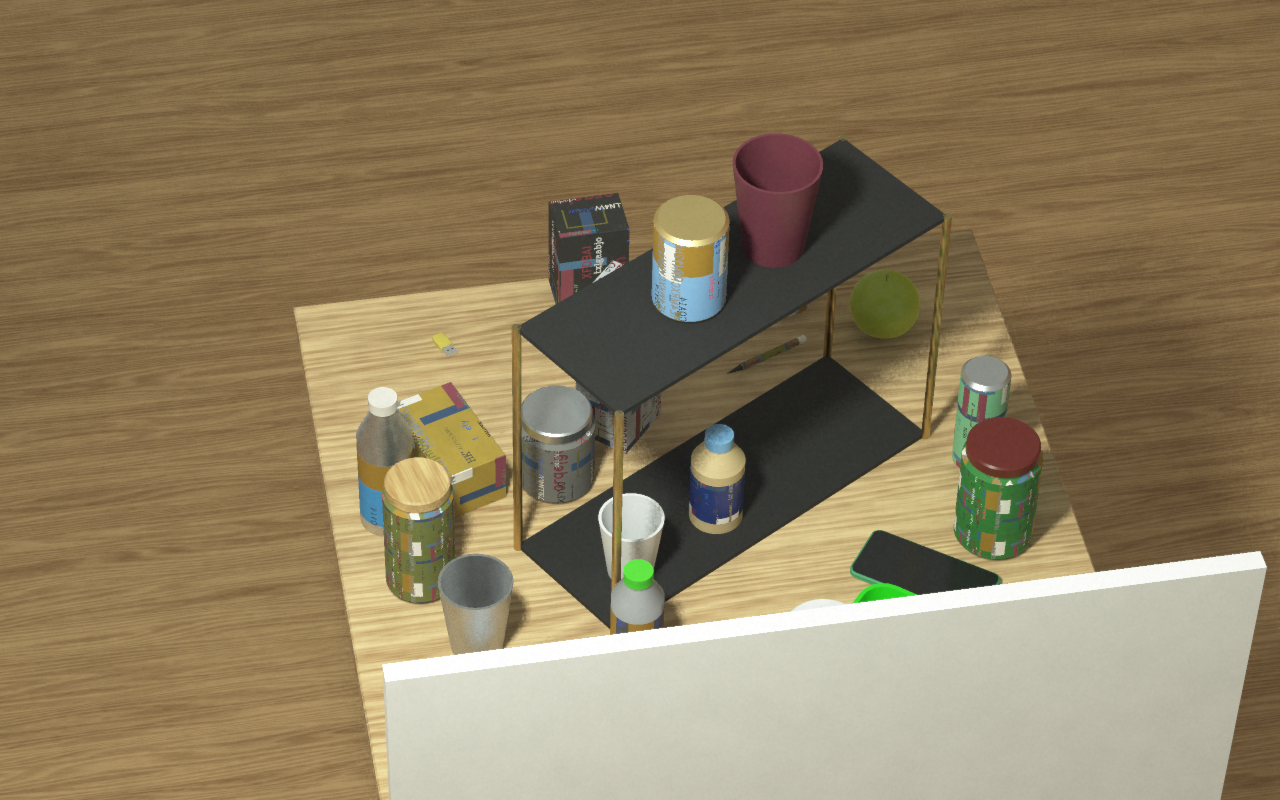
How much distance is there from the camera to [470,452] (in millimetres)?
3995

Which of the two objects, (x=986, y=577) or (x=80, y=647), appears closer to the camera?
(x=986, y=577)

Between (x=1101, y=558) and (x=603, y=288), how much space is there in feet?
5.248

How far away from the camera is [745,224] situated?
3797 millimetres

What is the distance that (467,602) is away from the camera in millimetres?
3886

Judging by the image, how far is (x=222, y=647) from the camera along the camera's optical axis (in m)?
5.077

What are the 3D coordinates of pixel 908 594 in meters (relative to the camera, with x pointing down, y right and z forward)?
(0.200, 0.276, 3.917)

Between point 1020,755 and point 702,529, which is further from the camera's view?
point 702,529

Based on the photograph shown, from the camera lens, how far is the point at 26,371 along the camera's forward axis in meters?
5.435

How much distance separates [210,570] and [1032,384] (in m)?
1.204

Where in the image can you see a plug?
(444, 344)

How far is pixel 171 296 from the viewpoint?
5.548m

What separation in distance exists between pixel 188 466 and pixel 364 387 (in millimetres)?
1208

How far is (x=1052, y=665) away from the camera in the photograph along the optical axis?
346.5 centimetres

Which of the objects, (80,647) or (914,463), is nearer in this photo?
(914,463)

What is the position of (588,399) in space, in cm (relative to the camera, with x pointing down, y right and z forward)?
(-0.1, -5.5, 406.3)

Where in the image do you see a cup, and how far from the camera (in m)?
(475, 602), 3.888 m

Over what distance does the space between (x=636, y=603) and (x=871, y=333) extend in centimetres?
54.1

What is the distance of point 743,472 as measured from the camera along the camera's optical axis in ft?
12.992
